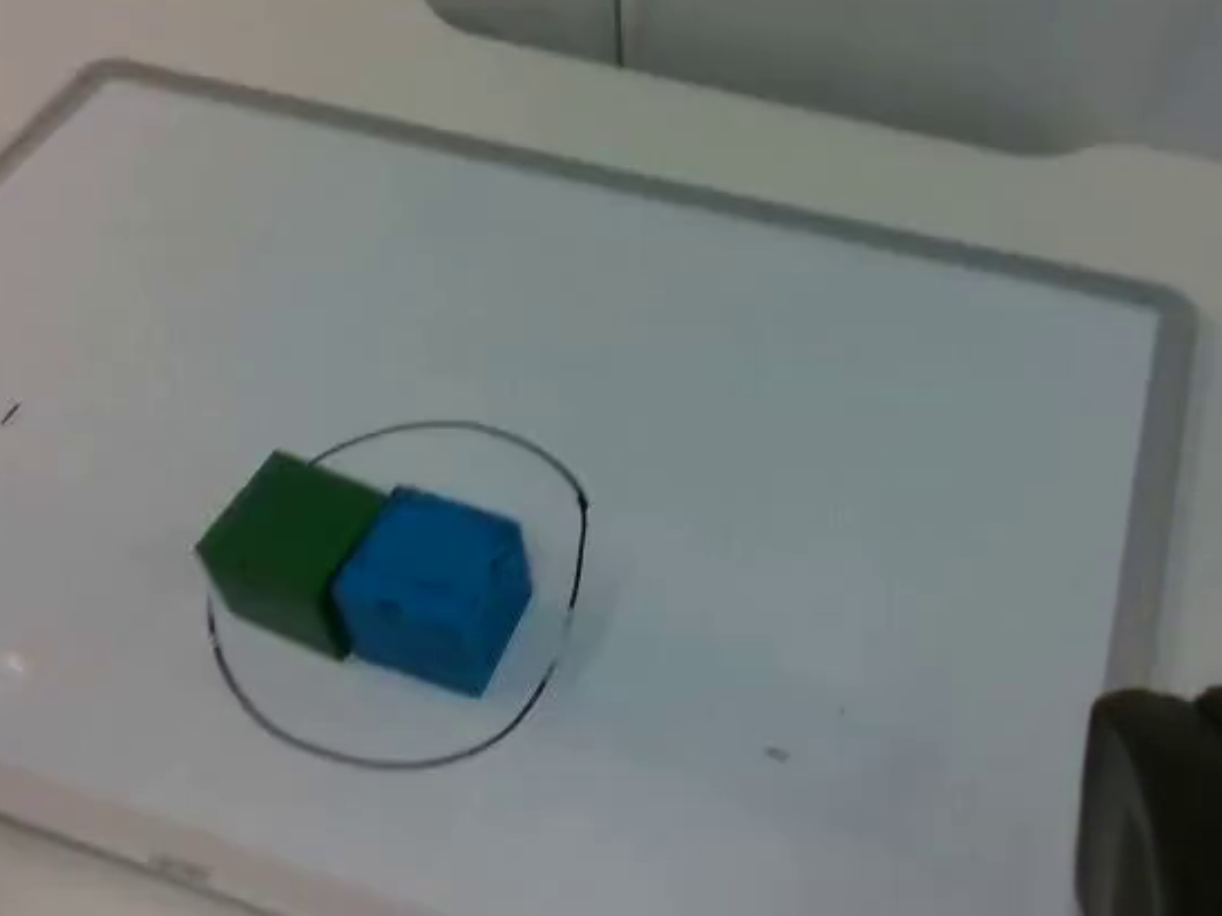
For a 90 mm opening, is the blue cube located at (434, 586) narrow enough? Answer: yes
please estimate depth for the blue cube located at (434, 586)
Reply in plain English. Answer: Its depth is about 457 mm.
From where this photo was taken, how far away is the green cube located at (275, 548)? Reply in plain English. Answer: Around 470 mm.
